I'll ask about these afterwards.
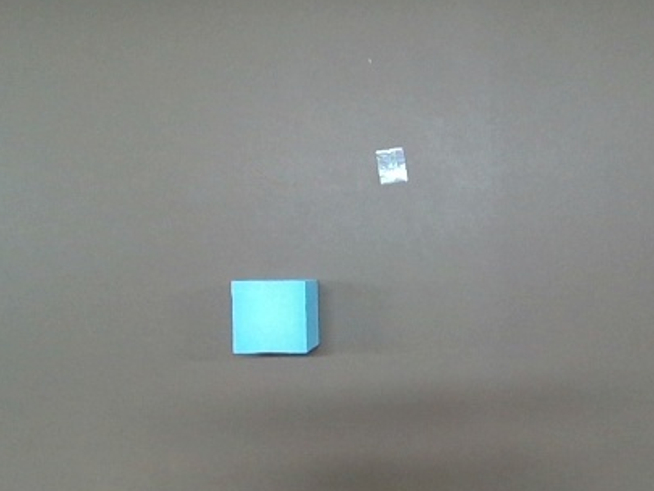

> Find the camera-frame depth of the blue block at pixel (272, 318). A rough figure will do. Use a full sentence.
Seen from the camera, the blue block at pixel (272, 318) lies at a depth of 503 millimeters.
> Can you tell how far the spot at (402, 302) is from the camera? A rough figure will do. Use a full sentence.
From the lens, the spot at (402, 302) is about 545 millimeters away.
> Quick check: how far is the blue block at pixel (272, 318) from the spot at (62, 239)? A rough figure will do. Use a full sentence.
From the blue block at pixel (272, 318) to the spot at (62, 239) it is 221 millimeters.
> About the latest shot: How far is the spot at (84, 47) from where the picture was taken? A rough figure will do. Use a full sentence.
From where the picture was taken, the spot at (84, 47) is about 586 millimeters away.
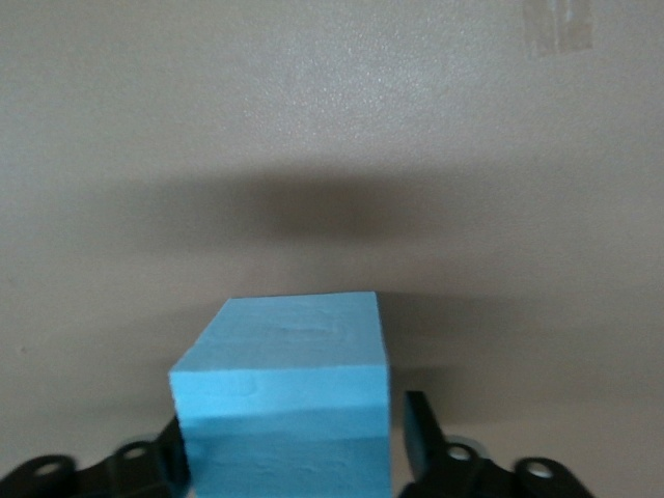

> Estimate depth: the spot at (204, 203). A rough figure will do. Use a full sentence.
The camera is separated from the spot at (204, 203) by 146 millimeters.
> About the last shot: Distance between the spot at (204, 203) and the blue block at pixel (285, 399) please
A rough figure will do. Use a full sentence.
The segment joining the spot at (204, 203) and the blue block at pixel (285, 399) has a length of 78 millimeters.
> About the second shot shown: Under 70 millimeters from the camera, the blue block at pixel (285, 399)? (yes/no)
No.
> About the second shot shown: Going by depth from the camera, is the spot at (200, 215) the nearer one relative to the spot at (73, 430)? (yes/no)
Yes.
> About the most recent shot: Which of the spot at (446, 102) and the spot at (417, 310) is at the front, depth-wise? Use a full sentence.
In the comparison between the spot at (446, 102) and the spot at (417, 310), the closer to the camera is the spot at (446, 102).
